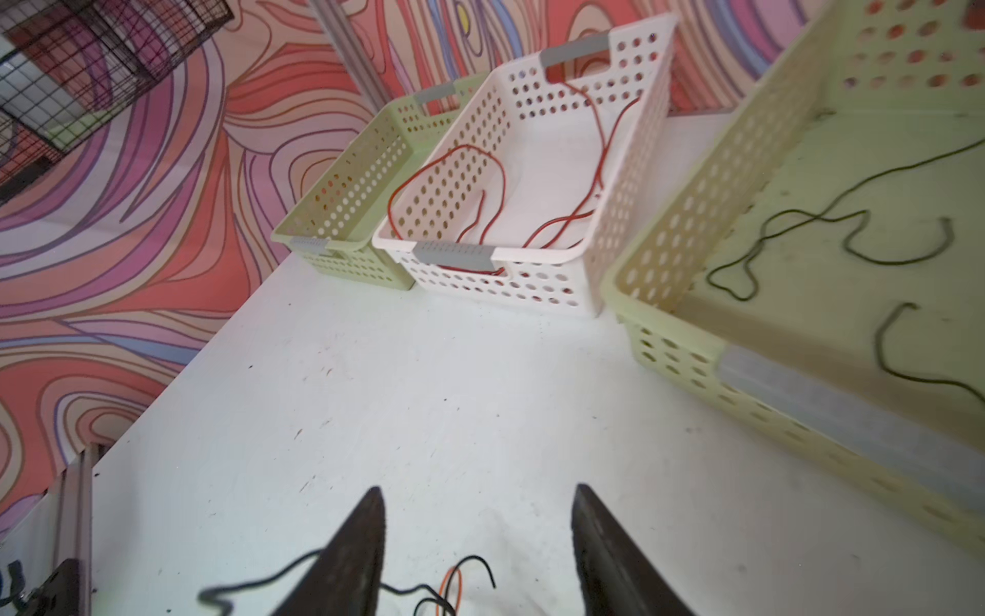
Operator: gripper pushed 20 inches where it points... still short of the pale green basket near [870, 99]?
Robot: no
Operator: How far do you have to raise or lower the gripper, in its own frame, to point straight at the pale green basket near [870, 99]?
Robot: up by 4.0 inches
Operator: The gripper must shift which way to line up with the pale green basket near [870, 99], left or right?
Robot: right
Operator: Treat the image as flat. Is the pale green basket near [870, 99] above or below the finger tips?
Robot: above
